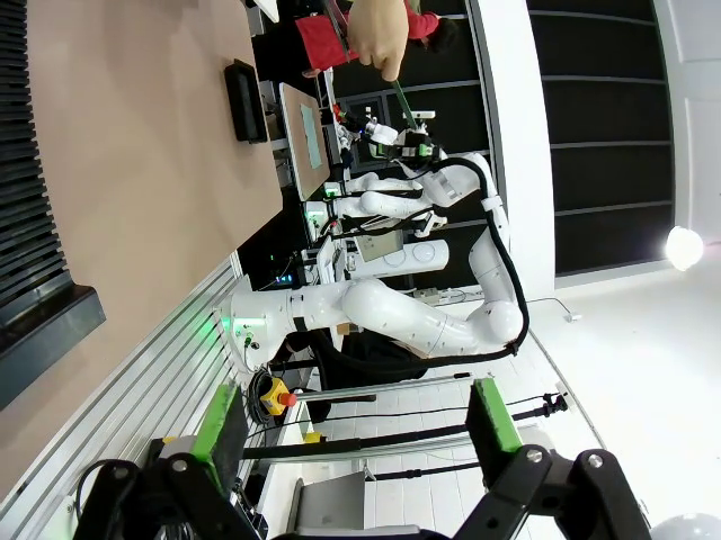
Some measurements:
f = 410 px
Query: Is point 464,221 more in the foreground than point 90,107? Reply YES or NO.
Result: NO
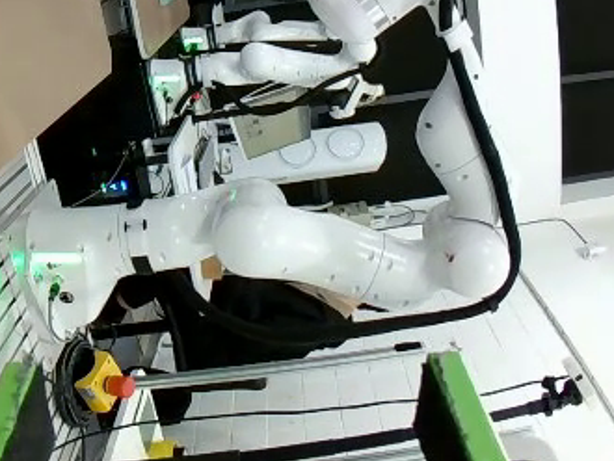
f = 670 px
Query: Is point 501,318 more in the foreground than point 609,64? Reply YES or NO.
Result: YES
